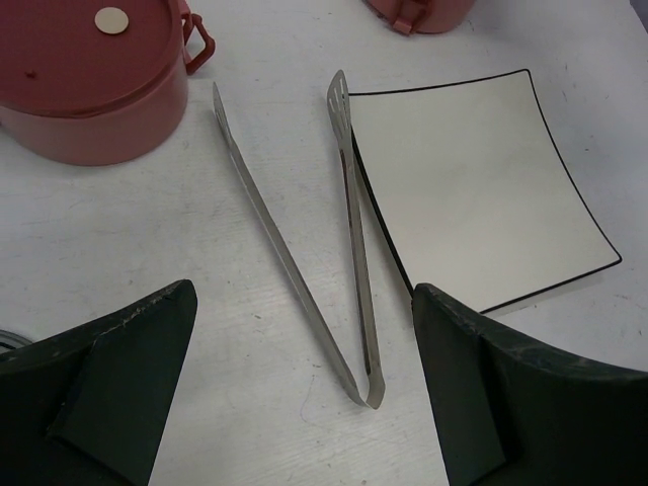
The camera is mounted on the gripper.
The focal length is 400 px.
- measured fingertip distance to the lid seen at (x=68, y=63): 23 centimeters
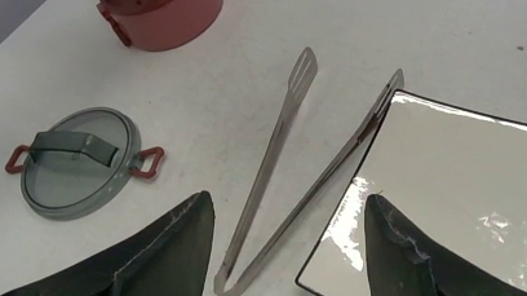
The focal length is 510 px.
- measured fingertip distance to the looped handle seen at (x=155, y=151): 44 centimeters
